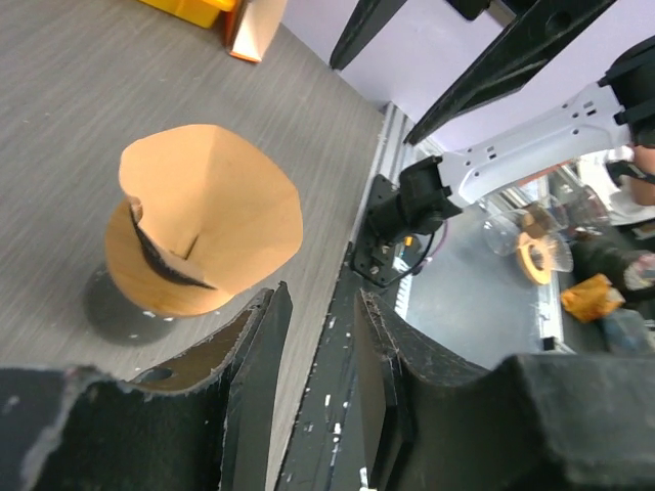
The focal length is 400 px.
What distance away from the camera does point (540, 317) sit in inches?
33.72

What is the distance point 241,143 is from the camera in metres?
0.256

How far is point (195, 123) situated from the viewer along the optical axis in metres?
0.499

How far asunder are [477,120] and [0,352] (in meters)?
0.814

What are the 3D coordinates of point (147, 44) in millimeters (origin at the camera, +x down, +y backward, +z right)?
(-254, -498, -226)

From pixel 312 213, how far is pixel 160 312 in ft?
1.084

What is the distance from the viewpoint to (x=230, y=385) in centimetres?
6.5

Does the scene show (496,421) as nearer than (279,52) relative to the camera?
Yes

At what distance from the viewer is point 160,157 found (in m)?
0.226

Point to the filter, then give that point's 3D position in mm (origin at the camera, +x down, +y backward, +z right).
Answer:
(210, 210), at (-26, -282, -83)

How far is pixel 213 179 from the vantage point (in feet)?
0.882

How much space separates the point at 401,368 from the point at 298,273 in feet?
1.439

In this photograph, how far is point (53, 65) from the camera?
0.415 metres

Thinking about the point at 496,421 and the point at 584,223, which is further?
the point at 584,223

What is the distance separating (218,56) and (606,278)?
318.4 cm

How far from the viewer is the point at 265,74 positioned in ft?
2.003

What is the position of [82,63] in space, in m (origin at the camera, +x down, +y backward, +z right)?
(-0.201, -0.436, -0.270)

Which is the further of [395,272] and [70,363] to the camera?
[395,272]
